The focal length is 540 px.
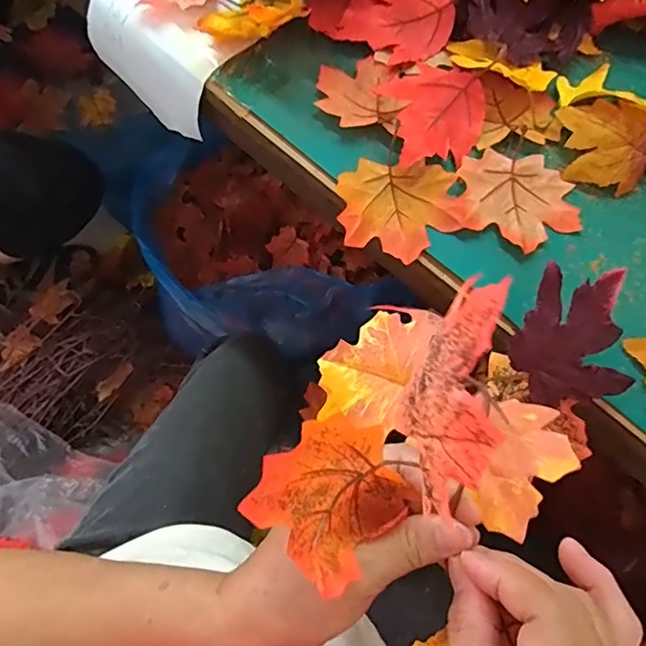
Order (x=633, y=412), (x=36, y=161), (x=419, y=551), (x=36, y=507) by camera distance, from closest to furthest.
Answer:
1. (x=419, y=551)
2. (x=633, y=412)
3. (x=36, y=507)
4. (x=36, y=161)

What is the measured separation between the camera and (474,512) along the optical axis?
236 mm

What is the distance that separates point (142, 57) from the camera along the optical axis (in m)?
0.465

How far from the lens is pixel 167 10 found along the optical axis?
0.443 m

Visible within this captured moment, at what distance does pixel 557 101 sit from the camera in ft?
1.422

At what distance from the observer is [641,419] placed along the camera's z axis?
0.352 meters

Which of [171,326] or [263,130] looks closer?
[263,130]

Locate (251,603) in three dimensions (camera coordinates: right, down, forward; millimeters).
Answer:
(-31, 122, 236)

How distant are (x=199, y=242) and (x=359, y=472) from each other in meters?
0.865

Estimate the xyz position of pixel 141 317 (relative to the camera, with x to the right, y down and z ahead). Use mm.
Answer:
(-328, -11, 984)

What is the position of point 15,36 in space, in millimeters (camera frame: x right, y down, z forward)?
(-500, -468, 885)

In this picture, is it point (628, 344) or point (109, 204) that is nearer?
point (628, 344)

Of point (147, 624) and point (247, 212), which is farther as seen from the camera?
point (247, 212)

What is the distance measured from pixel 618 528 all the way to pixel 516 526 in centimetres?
58.3

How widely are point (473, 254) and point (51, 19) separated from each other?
88.7 cm

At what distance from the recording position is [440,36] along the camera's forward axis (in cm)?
44.9

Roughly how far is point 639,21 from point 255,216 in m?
0.690

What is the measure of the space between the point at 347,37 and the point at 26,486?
70.7 centimetres

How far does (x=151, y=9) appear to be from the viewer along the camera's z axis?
451mm

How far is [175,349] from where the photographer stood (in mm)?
1012

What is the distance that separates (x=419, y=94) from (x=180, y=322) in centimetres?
70.4

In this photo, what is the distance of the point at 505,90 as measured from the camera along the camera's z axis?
1.447 feet

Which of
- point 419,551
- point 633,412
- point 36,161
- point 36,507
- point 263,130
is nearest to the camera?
point 419,551
